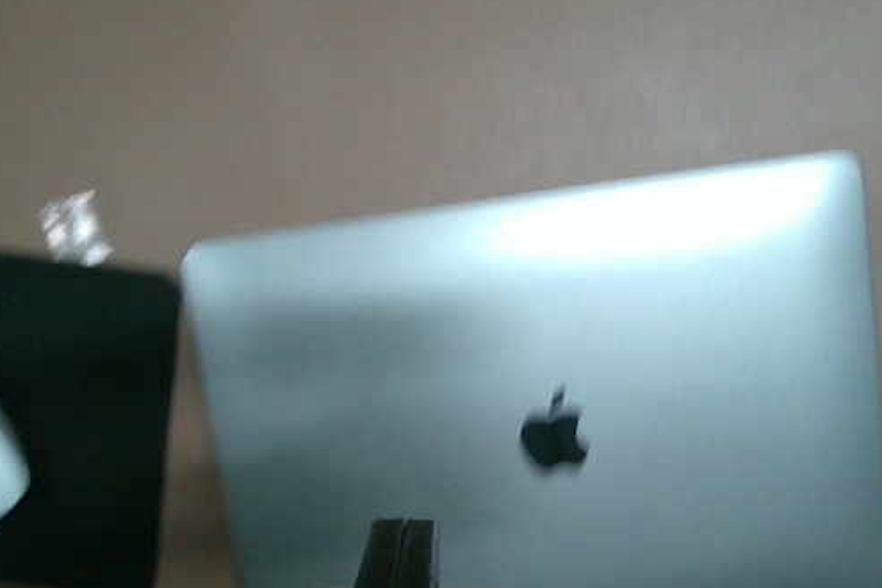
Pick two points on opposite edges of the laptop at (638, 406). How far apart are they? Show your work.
True size ≈ 30.5 cm
Edges: (222, 465), (877, 373)
Size in pixels = √((877 - 222)² + (465 - 373)²) = 661 px
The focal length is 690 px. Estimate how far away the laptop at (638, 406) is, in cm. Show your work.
Distance from the camera = focal length · true size / size in pixels = 690 · 30.5 / 661 = 31.8 cm
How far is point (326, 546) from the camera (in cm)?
32.2
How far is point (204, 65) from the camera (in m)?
0.307
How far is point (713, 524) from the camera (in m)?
0.322
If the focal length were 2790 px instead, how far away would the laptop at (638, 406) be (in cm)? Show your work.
Distance from the camera = focal length · true size / size in pixels = 2790 · 30.5 / 661 = 128.7 cm
